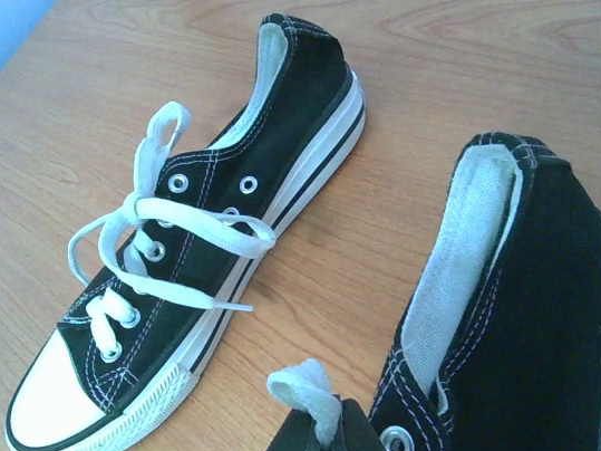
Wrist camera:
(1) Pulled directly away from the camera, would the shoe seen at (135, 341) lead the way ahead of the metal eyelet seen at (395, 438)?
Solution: yes
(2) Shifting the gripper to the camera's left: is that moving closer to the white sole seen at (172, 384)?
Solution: yes
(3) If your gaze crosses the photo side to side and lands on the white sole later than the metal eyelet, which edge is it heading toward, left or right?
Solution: left
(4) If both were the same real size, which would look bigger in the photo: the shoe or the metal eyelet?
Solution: the metal eyelet
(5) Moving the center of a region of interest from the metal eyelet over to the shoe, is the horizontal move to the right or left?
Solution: left
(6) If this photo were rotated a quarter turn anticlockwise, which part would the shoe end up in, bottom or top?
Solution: bottom
